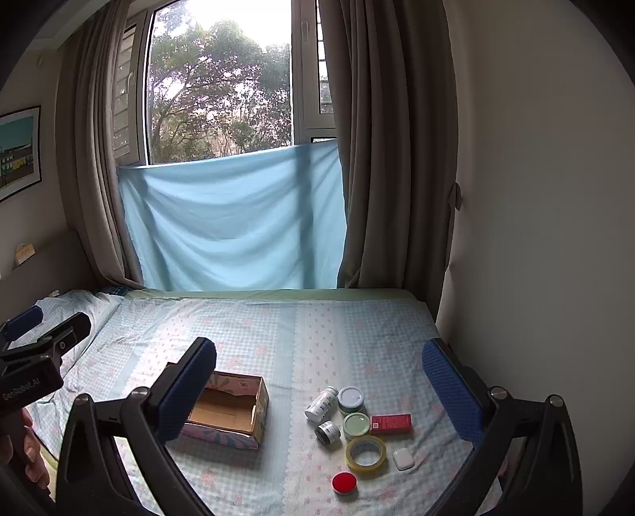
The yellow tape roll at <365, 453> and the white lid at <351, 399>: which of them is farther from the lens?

white lid

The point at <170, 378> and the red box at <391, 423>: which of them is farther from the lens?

red box at <391, 423>

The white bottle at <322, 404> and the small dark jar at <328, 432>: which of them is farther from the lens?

white bottle

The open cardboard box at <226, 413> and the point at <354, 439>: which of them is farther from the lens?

open cardboard box at <226, 413>

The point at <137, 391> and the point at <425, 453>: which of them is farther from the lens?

point at <425, 453>

